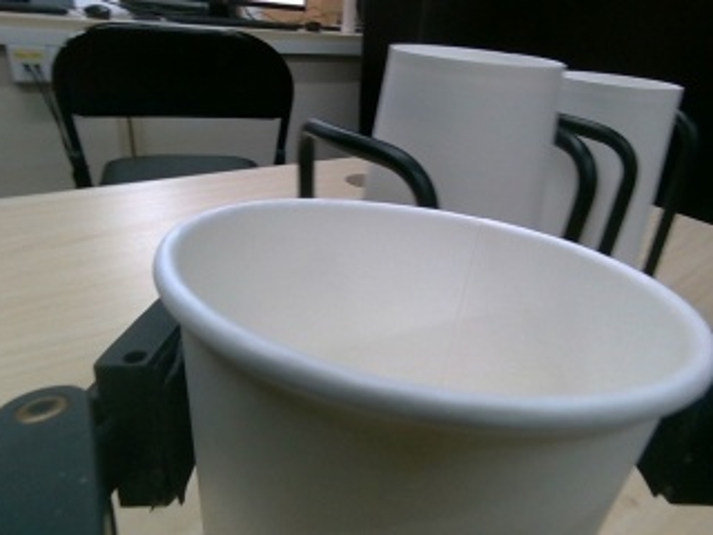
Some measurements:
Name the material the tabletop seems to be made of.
Wood or wood-look laminate

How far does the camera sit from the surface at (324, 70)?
1668mm

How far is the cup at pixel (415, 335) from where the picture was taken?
104mm

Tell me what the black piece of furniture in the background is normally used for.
Sitting on

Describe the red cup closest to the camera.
The closest cup is white, not red.

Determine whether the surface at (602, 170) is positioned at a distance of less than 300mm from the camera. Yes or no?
yes

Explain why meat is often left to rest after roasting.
Resting lets the juices settle back through the meat, so it stays moister when cut.

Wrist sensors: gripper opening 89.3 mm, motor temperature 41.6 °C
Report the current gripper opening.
89.3 mm

